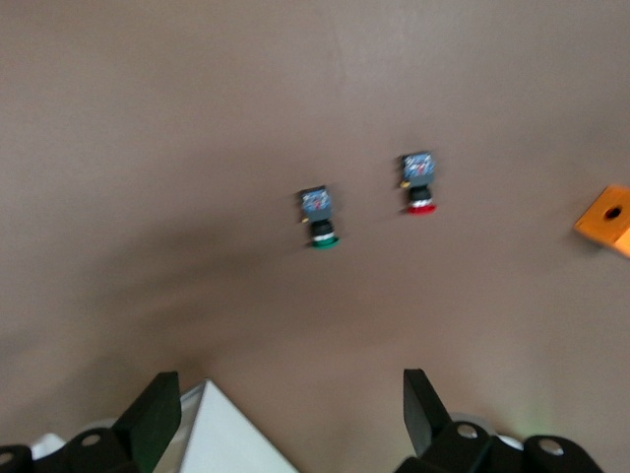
<question>How far away from the viewer does the spot at (561, 120) sit?
Options: 275 mm | 494 mm</question>
<answer>494 mm</answer>
<question>How far away from the viewer does the spot at (181, 380) sit?
Options: 594 mm | 1136 mm</question>
<answer>594 mm</answer>
<question>camera to the spot at (536, 155) distance pls
Options: 259 mm | 132 mm | 67 mm | 507 mm</question>
<answer>507 mm</answer>
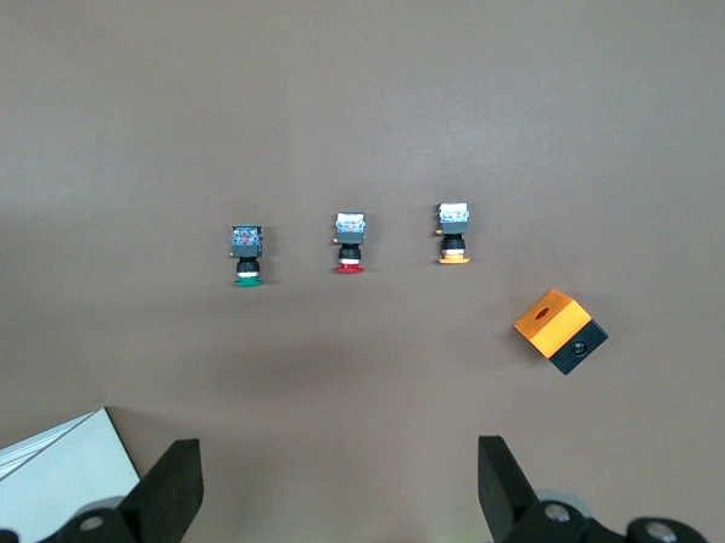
<question>How far away from the viewer does the spot at (137, 6) sit?
Options: 895 mm | 599 mm</question>
<answer>599 mm</answer>
<question>How far away from the viewer does the spot at (210, 519) sit?
Options: 2681 mm | 701 mm | 358 mm | 1371 mm</question>
<answer>701 mm</answer>
<question>camera to the spot at (204, 250) distance pls
Options: 998 mm | 643 mm | 414 mm | 1550 mm</question>
<answer>643 mm</answer>
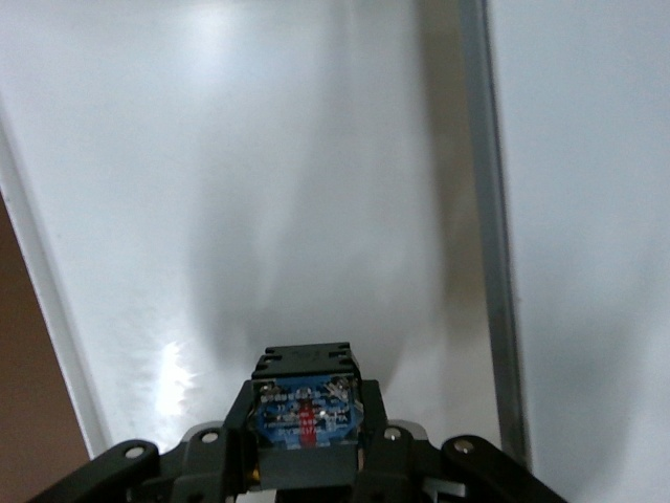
<question>How far away from the viewer does the spot at (643, 28) sit?
Options: 390 mm | 112 mm | 209 mm | 729 mm</question>
<answer>112 mm</answer>
<question>How far away from the viewer does the spot at (38, 214) sit?
Options: 182 mm | 320 mm</question>
<answer>182 mm</answer>
<question>camera to the spot at (6, 198) distance pls
Options: 368 mm | 178 mm | 42 mm | 86 mm</question>
<answer>178 mm</answer>
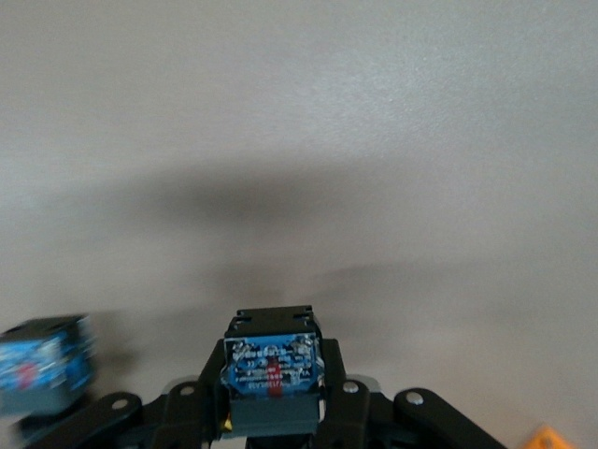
<question>How far away from the viewer does the spot at (51, 28) sit?
Options: 167 mm | 91 mm</question>
<answer>167 mm</answer>
<question>How far away from the viewer does the spot at (416, 374) sit?
Options: 402 mm | 204 mm</question>
<answer>204 mm</answer>
<question>camera to the spot at (501, 346) distance pls
Options: 809 mm | 1627 mm | 200 mm | 402 mm</question>
<answer>200 mm</answer>
